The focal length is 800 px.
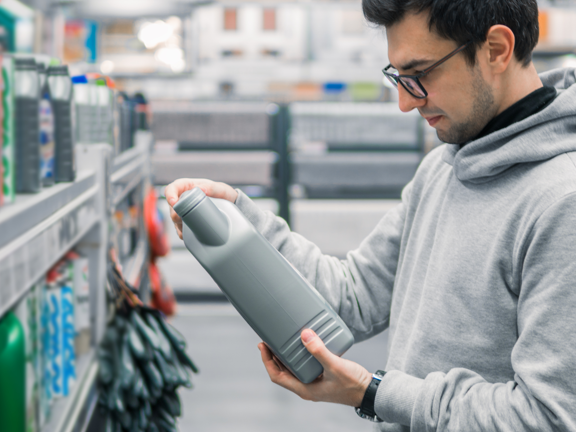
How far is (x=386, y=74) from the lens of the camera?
1.31 metres

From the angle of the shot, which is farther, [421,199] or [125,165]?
[125,165]

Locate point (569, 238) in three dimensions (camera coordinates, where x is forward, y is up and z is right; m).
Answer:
(1.10, -0.03, 0.39)

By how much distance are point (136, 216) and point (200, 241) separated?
3469mm

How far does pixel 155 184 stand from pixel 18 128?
5707mm

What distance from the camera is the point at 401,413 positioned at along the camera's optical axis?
121 centimetres

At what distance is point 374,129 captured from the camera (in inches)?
290

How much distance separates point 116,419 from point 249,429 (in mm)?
2198

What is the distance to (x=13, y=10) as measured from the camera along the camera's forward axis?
2.25 metres

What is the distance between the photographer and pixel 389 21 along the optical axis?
1.24 metres

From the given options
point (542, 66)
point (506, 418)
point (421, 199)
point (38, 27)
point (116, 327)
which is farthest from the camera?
point (542, 66)

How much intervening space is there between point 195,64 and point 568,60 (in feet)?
12.7

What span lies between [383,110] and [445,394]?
20.7 feet

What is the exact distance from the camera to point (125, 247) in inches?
155

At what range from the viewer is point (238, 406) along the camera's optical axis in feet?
15.1

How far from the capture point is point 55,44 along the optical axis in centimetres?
418

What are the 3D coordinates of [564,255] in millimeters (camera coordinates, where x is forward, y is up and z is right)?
(1101, -55, 385)

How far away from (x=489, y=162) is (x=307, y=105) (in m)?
6.14

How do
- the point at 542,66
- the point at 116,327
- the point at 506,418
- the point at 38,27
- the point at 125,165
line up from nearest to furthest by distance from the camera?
the point at 506,418 < the point at 116,327 < the point at 38,27 < the point at 125,165 < the point at 542,66

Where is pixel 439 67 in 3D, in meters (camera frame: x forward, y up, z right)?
(1.22, 0.23, 0.23)

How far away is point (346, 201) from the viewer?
740 cm

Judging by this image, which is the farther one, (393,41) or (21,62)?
(21,62)

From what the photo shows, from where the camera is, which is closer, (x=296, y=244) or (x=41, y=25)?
(x=296, y=244)
